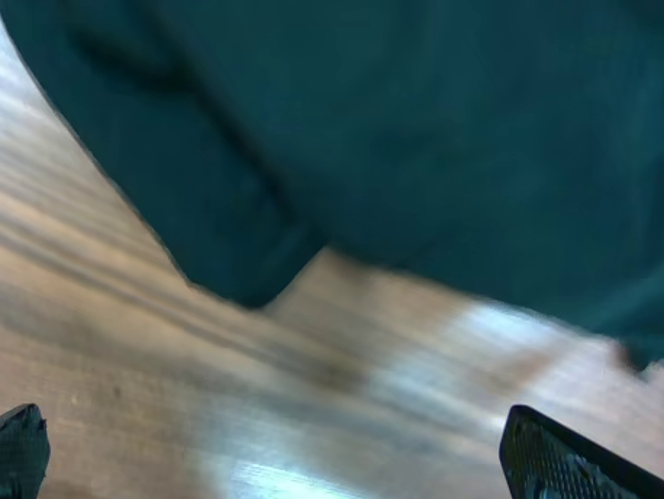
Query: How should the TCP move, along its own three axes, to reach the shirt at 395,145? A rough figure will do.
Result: Right by 6 cm / up by 2 cm / forward by 17 cm.
